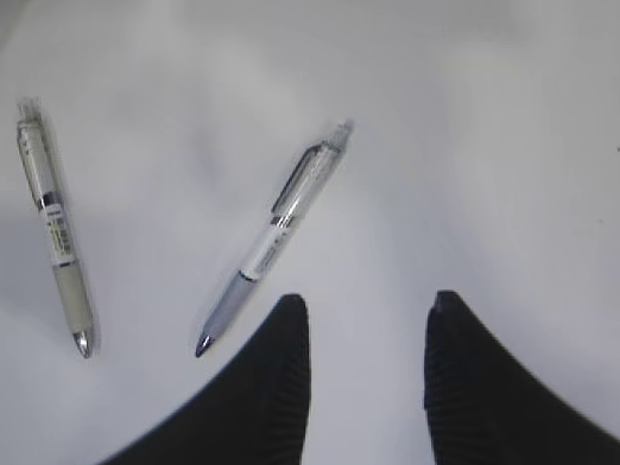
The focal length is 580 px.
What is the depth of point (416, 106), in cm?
29.6
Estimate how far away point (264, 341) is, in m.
0.096
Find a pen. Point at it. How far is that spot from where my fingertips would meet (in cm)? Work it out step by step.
Where the fingertips would meet: pixel (363, 309), depth ≈ 12.1 cm
Pen: pixel (315, 167), depth ≈ 29.8 cm
Forward = object depth - fingertip depth = 29.8 - 12.1 = 17.7 cm
Right of the fingertips ≈ -2.6 cm
Down from the fingertips ≈ -3.6 cm
Total distance = √(forward² + right² + down²) = √(17.7² + (-2.6)² + (-3.6)²) = 18.2 cm
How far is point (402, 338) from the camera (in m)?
0.304
